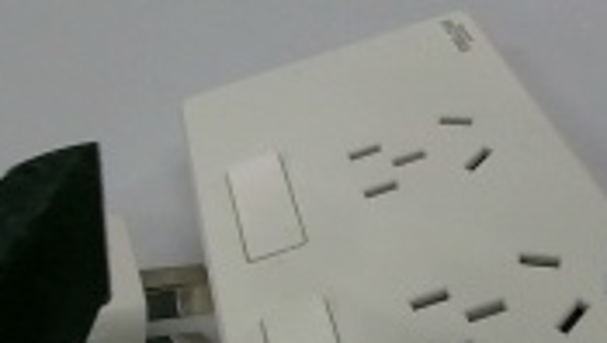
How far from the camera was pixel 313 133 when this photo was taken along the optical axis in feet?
0.618

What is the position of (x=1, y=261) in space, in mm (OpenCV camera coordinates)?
(-29, 9, 71)

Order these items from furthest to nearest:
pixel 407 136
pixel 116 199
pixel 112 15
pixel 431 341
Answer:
pixel 112 15, pixel 116 199, pixel 407 136, pixel 431 341

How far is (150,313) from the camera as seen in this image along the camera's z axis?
168mm

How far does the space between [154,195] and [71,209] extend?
13.4 cm

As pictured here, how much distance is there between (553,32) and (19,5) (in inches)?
8.51

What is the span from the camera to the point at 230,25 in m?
0.271

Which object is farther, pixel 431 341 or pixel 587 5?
pixel 587 5

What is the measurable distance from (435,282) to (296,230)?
33mm

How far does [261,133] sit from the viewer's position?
7.58 inches

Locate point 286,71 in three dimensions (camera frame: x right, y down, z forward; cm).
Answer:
(-0.5, -2.8, 20.8)

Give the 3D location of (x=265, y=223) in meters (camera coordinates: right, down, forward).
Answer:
(-0.009, 0.012, 0.171)

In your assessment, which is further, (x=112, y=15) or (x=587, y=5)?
(x=112, y=15)

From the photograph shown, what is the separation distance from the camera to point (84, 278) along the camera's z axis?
9.1 centimetres

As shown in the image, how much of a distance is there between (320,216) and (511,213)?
41 mm

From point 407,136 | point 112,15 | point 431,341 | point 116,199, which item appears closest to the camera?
point 431,341

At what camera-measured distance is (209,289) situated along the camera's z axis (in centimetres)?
16.6

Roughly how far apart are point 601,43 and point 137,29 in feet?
0.538

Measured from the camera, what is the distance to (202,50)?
26.5 cm

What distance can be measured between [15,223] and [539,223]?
0.111m

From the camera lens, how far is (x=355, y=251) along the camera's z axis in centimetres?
16.2

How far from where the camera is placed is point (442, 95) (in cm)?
18.8
